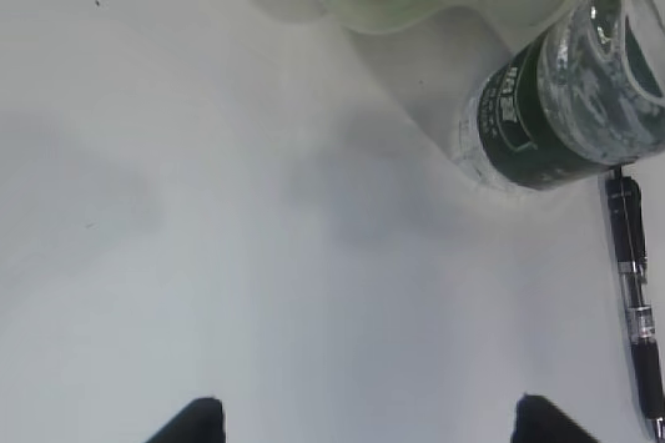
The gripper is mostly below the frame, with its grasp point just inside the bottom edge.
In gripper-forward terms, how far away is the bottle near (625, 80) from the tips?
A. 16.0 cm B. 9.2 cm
B.
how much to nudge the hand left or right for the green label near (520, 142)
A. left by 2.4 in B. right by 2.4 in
B.
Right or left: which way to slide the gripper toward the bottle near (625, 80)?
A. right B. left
A.
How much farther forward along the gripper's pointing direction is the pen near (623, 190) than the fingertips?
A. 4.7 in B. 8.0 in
B.
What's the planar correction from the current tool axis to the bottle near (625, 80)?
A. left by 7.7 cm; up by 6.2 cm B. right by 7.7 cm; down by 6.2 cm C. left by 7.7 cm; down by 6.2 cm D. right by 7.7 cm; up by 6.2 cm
D.
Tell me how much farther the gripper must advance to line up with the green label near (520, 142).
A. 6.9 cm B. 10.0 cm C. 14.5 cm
C.
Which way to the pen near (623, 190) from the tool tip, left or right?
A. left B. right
B.
